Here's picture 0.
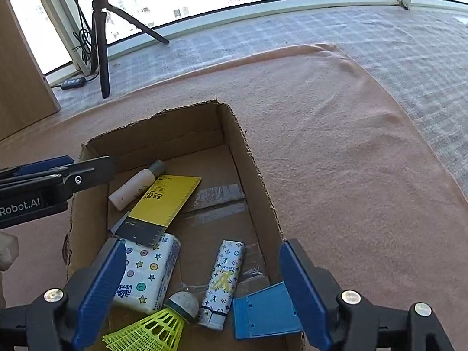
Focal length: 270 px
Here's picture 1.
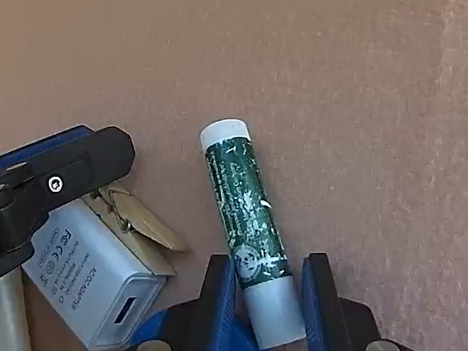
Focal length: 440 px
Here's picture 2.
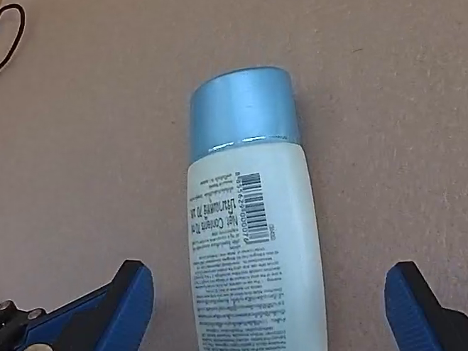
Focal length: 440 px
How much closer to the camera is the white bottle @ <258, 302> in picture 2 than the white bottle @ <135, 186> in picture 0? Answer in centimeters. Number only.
15.1
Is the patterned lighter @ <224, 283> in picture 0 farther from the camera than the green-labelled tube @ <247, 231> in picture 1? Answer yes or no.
yes
